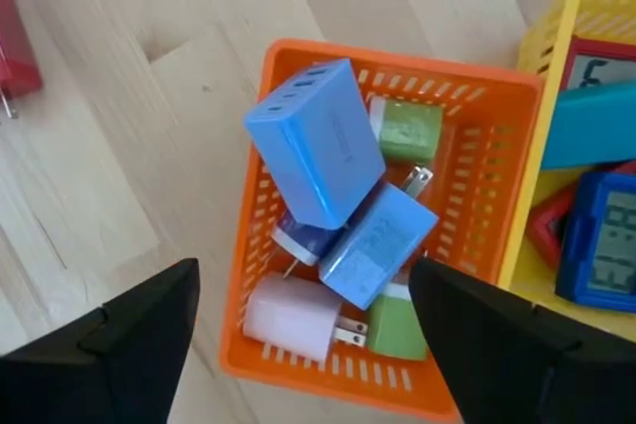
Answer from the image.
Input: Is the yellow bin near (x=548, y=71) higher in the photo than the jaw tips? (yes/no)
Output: Yes
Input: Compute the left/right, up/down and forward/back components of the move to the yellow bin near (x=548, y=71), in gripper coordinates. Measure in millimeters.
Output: Right: 94 millimeters / up: 55 millimeters / forward: 58 millimeters
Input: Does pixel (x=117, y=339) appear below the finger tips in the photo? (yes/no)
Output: Yes
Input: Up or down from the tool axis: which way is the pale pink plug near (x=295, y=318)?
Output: Down
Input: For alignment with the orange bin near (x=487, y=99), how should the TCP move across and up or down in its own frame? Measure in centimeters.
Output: Right: 8.2 centimeters / up: 4.3 centimeters
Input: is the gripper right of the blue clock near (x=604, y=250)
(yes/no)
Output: No
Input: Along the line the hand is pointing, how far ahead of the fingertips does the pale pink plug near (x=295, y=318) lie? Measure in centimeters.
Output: Roughly 5.6 centimeters
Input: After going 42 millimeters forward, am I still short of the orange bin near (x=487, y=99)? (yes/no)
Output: Yes
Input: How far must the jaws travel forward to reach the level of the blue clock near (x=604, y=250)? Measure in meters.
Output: Roughly 0.061 meters
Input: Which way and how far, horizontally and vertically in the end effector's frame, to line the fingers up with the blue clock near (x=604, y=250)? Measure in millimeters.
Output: Right: 142 millimeters / down: 22 millimeters
